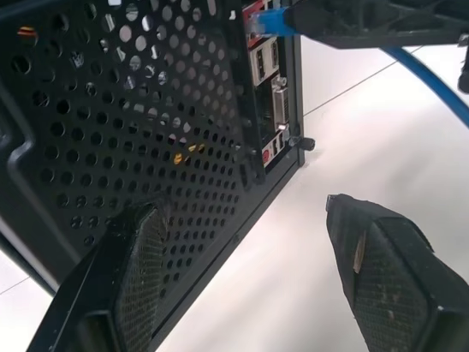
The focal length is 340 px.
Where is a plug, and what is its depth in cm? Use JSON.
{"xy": [277, 23], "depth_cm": 15.6}
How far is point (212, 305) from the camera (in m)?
0.189
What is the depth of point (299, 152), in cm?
25.2
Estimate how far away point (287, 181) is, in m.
0.253
